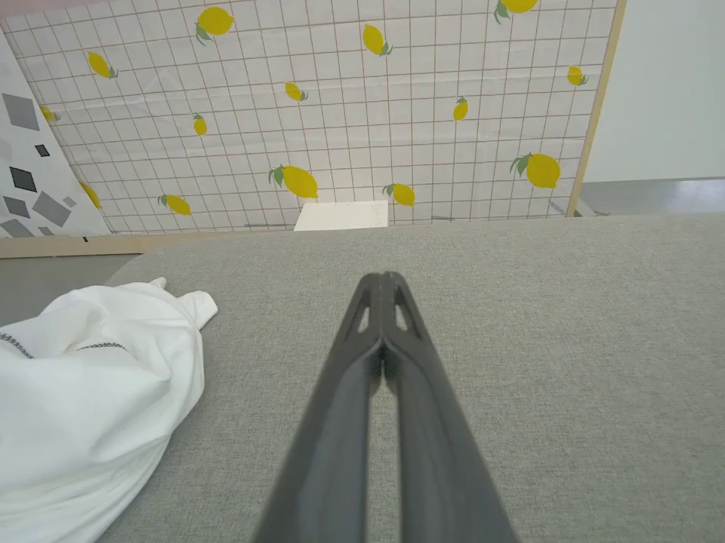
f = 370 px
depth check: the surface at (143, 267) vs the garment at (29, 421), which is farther the surface at (143, 267)
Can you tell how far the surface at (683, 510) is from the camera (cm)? 18.5 cm
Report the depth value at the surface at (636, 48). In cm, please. 86.7 cm
